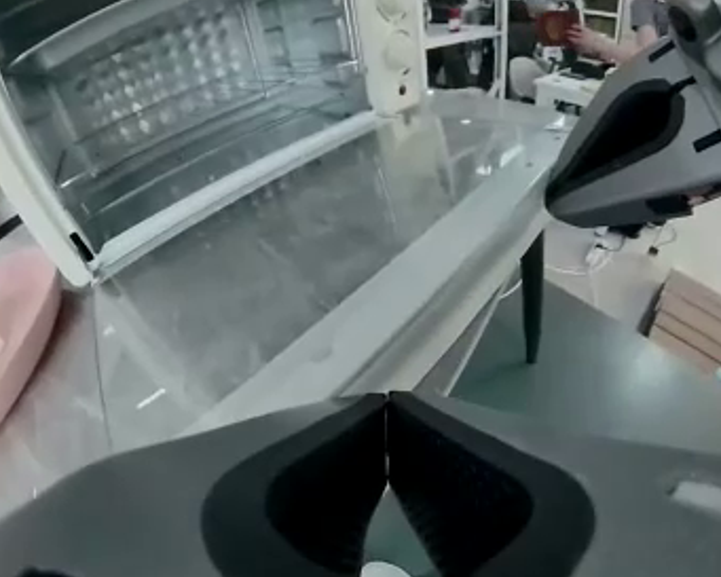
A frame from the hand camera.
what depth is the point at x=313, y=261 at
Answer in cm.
Around 21.4 cm
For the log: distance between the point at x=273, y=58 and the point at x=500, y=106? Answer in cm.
Around 33.6 cm
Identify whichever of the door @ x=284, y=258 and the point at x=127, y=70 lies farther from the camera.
The point at x=127, y=70
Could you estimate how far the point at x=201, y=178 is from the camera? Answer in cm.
Around 30.0 cm
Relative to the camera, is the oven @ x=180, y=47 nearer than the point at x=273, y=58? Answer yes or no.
Yes
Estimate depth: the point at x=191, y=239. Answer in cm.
Around 25.2 cm
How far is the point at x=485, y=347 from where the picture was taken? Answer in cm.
Around 92.9 cm
